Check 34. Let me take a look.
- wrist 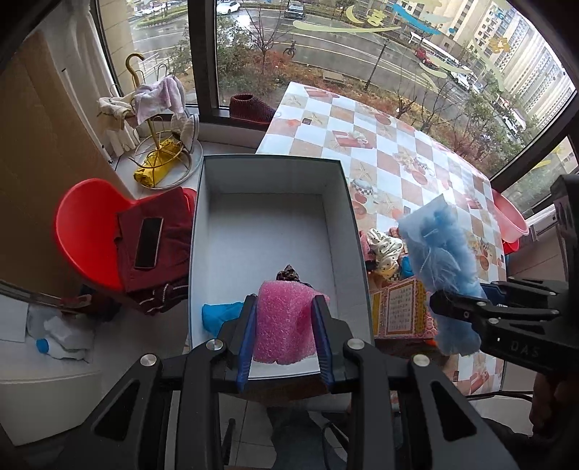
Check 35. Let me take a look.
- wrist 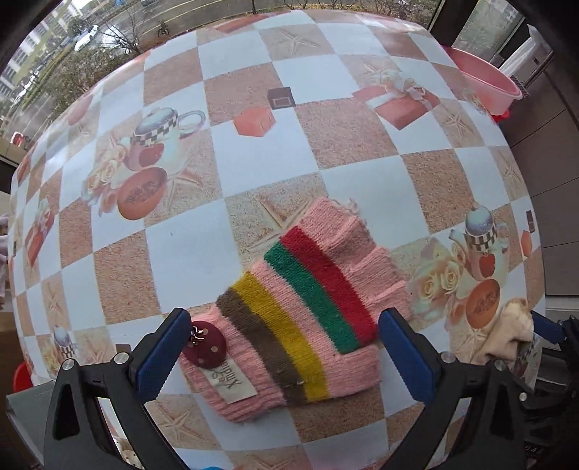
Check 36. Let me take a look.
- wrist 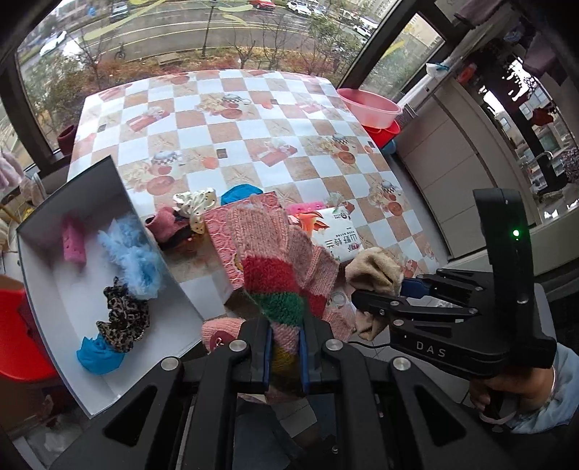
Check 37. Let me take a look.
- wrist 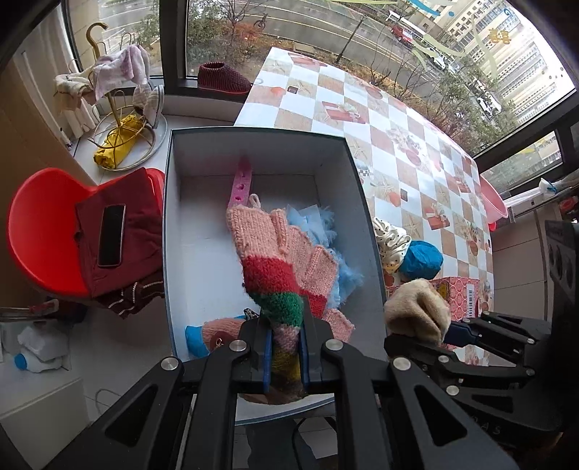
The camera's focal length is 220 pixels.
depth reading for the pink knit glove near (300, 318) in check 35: 124 mm
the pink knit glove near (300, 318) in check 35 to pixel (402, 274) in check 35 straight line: 73 mm
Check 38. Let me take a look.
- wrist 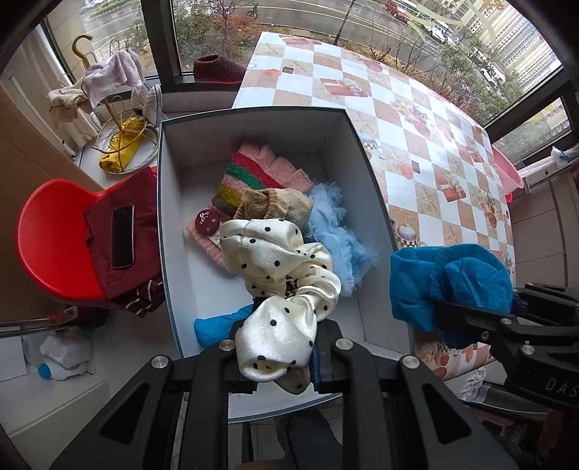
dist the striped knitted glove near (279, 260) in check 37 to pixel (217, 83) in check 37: 962 mm
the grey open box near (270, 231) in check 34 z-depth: 358 mm
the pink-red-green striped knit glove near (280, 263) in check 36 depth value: 95 mm
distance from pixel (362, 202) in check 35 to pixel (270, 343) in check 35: 106 mm
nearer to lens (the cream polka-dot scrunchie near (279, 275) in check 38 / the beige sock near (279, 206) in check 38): The cream polka-dot scrunchie
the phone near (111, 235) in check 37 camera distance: 430 mm
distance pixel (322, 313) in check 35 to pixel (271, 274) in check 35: 37 mm
